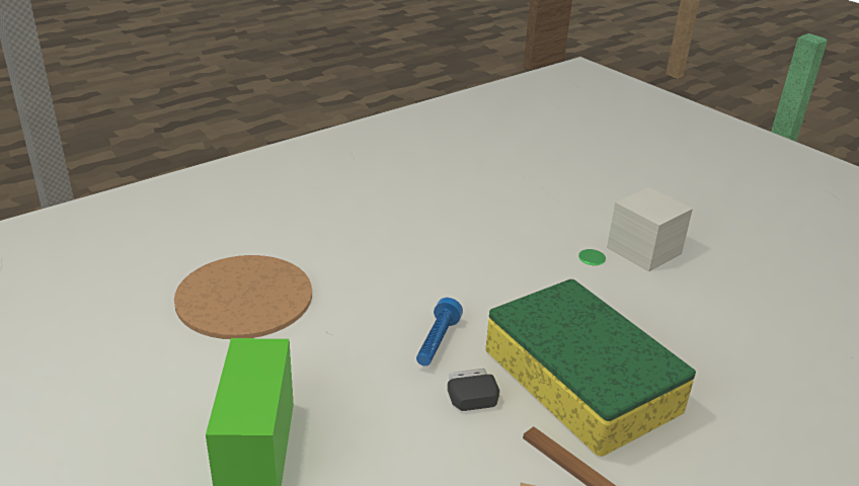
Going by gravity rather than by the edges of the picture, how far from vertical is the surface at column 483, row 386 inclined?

88 degrees

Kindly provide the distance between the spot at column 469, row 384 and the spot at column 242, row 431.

149 millimetres

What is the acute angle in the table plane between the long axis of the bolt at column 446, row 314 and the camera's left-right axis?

72 degrees

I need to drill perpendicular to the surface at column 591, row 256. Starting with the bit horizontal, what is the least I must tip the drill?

90 degrees

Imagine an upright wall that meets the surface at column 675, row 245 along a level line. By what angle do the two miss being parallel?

0 degrees

